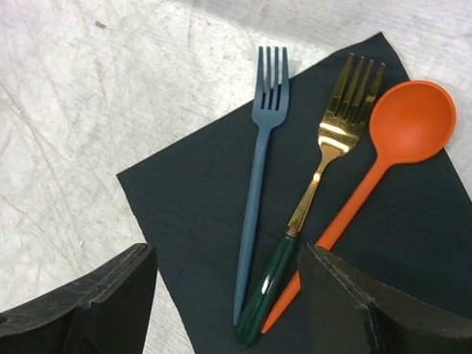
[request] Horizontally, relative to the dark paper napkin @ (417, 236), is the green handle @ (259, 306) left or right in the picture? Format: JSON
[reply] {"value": "left"}
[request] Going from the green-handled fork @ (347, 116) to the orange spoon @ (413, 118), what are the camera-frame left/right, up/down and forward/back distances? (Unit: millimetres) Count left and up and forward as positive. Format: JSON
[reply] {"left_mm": -30, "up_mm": -5, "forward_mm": -19}
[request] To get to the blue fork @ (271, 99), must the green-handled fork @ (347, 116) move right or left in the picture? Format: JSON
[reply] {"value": "left"}
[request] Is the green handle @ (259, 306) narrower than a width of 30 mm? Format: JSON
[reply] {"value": true}
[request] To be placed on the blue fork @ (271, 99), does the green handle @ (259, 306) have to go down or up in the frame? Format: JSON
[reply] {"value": "up"}
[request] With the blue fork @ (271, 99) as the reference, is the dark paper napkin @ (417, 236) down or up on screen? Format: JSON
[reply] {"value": "down"}
